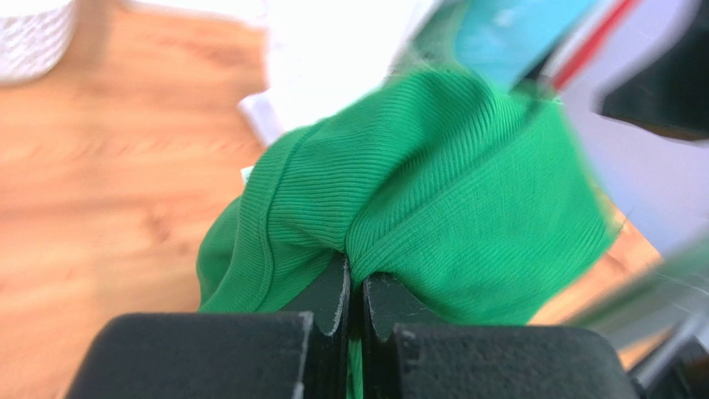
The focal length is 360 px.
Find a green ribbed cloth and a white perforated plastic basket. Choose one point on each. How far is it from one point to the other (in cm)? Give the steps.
Green ribbed cloth: at (429, 183), depth ≈ 11.1 cm
White perforated plastic basket: at (37, 21), depth ≈ 29.4 cm
Difference in the image plane ≈ 32.1 cm
Depth difference = 29.4 − 11.1 = 18.3 cm
Distance = √(difference in the image plane² + depth difference²) = √(32.1² + 18.3²) = 36.9 cm
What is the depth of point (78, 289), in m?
0.25
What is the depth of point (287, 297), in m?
0.12
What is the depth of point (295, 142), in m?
0.13
